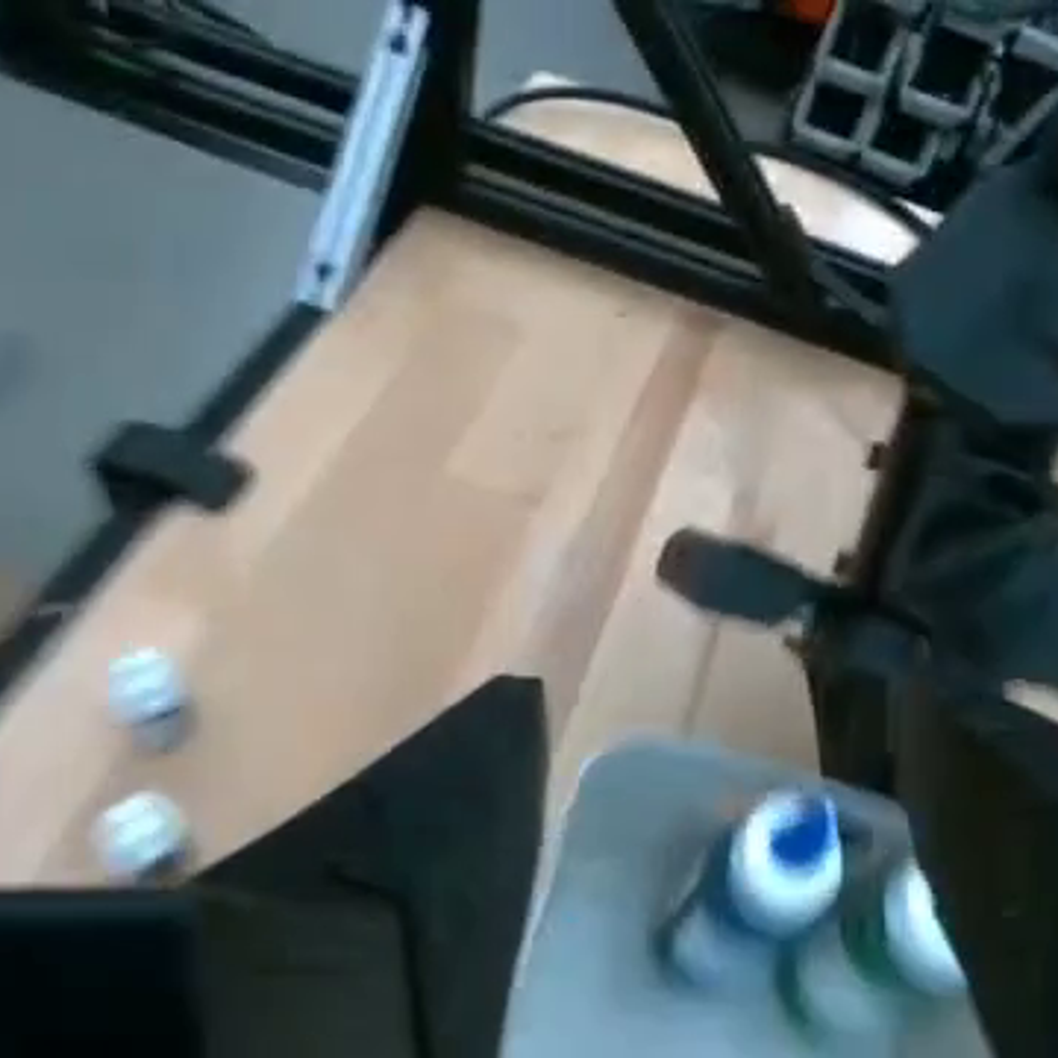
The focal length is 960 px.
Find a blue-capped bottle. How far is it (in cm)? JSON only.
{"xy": [765, 886], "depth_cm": 25.2}
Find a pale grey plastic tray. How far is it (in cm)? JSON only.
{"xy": [598, 1009], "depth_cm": 30.9}
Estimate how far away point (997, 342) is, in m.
0.241
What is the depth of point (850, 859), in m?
0.277
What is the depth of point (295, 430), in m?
0.432
